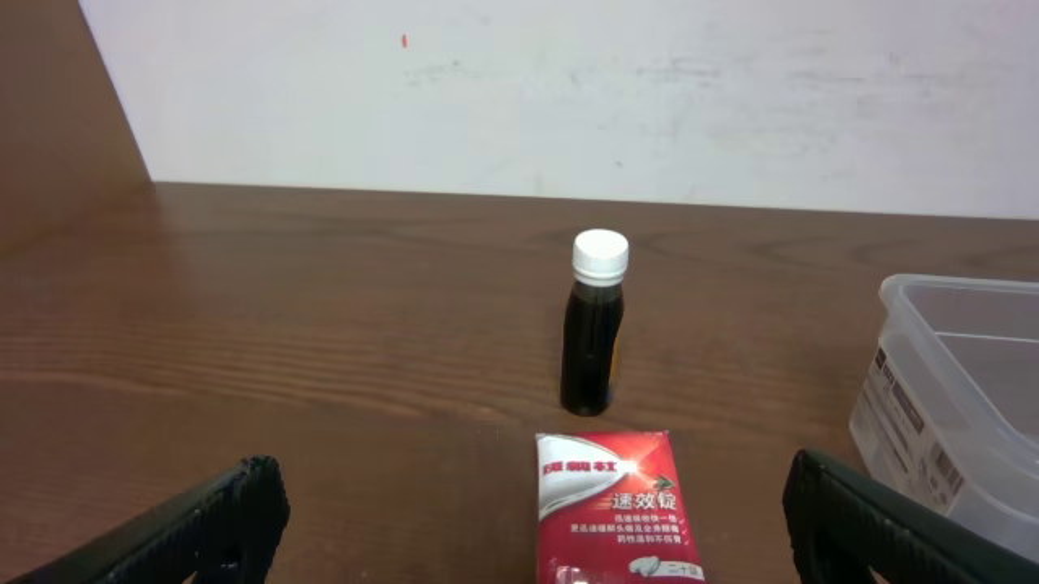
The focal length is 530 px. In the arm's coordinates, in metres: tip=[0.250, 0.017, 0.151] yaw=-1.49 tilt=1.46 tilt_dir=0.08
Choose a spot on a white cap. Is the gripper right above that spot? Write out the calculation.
White cap: at (601, 244)
Where the gripper would land: below the picture
Gap right in the picture ≈ 0.043 m
Gap up in the picture ≈ 0.191 m
Picture right, in the arm's axes = (cos(yaw), sin(yaw)) = (cos(-1.49), sin(-1.49)) = (0.081, -0.997)
Picture up, in the arm's axes = (-sin(yaw), cos(yaw)) = (0.997, 0.081)
Move = gap right · picture right + gap up · picture up = 0.043 · (0.081, -0.997) + 0.191 · (0.997, 0.081) = (0.194, -0.027) m
Target = tip + move = (0.250, 0.017) + (0.194, -0.027) = (0.444, -0.010) m
Length of the move = √(0.194² + (-0.027)²) = 0.196 m
Lined up (within 0.02 m)? 0.196 ≥ 0.02, so no
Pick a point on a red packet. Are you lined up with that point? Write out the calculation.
Red packet: at (614, 534)
Where the gripper would land: below the picture
Gap right in the picture ≈ 0.042 m
Gap up in the picture ≈ 0.073 m
Picture right, in the arm's axes = (cos(yaw), sin(yaw)) = (cos(-1.49), sin(-1.49)) = (0.081, -0.997)
Picture up, in the arm's axes = (-sin(yaw), cos(yaw)) = (0.997, 0.081)
Move = gap right · picture right + gap up · picture up = 0.042 · (0.081, -0.997) + 0.073 · (0.997, 0.081) = (0.076, -0.036) m
Target = tip + move = (0.250, 0.017) + (0.076, -0.036) = (0.326, -0.019) m
Length of the move = √(0.076² + (-0.036)²) = 0.084 m
Lined up (within 0.02 m)? 0.084 ≥ 0.02, so no
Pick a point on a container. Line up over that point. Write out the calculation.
Container: at (947, 407)
Where the gripper would land: below the picture
Gap right in the picture ≈ 0.186 m
Gap up in the picture ≈ 0.104 m
Picture right, in the arm's axes = (cos(yaw), sin(yaw)) = (cos(-1.49), sin(-1.49)) = (0.081, -0.997)
Picture up, in the arm's axes = (-sin(yaw), cos(yaw)) = (0.997, 0.081)
Move = gap right · picture right + gap up · picture up = 0.186 · (0.081, -0.997) + 0.104 · (0.997, 0.081) = (0.119, -0.177) m
Target = tip + move = (0.250, 0.017) + (0.119, -0.177) = (0.369, -0.160) m
Length of the move = √(0.119² + (-0.177)²) = 0.213 m
Lined up already (within 0.02 m)? 0.213 ≥ 0.02, so no
